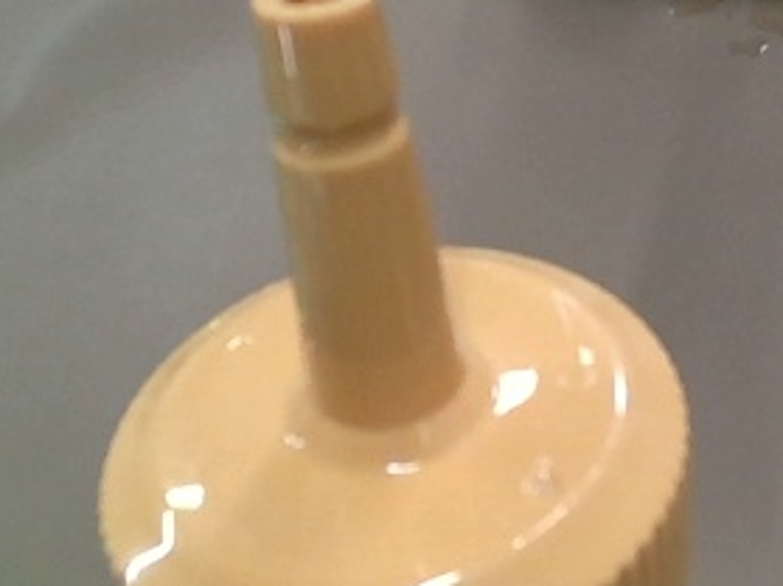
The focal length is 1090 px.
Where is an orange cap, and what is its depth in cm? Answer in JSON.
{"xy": [397, 489], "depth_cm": 8.7}
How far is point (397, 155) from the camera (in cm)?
8.2
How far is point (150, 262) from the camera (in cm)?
53.2
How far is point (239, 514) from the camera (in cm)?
8.6
